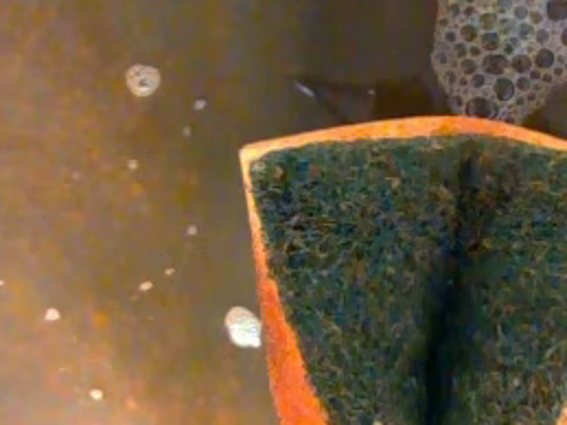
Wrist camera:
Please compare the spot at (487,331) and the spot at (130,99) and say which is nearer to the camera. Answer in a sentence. I'd say the spot at (487,331).
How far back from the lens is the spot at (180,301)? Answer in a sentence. I'd say 0.146 metres.
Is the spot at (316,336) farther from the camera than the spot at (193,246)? nope
